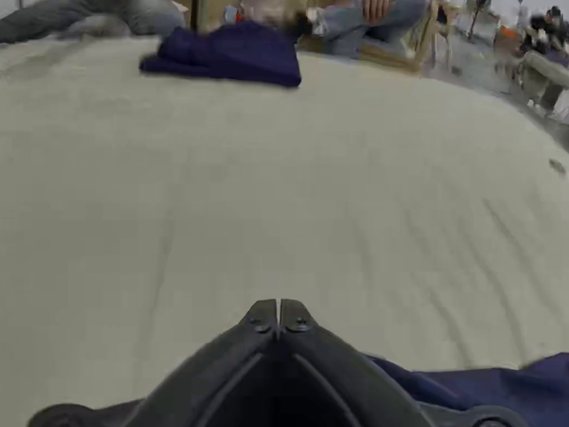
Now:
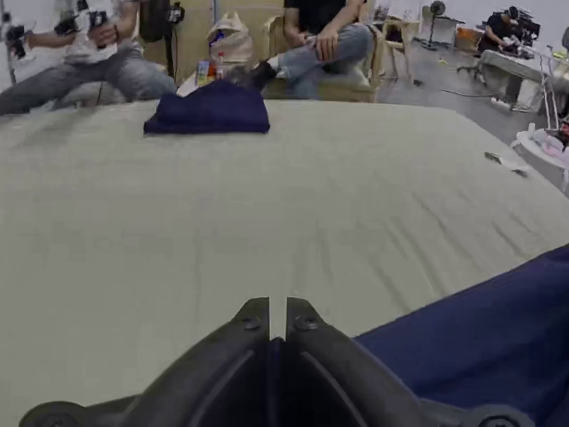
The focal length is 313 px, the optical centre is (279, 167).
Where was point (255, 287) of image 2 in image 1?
hidden
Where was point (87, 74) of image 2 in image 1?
[96, 5]
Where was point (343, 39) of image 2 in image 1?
[395, 1]
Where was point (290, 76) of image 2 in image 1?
[329, 33]
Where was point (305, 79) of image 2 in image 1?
[344, 39]
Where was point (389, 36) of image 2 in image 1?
[437, 14]
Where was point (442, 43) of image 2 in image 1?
[482, 38]
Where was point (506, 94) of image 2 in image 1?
[543, 99]
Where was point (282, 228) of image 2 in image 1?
[307, 231]
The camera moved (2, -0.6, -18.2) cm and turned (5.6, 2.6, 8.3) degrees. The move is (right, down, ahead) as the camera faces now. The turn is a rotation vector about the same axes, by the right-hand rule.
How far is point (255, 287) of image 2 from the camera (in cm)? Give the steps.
Match in image 1: hidden, so can't triangulate
Depth by eye ≈ 38.0 cm
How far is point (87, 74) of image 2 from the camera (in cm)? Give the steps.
Match in image 1: (96, 5)
Lens distortion: too large to triangulate
Depth by eye ≈ 112.8 cm
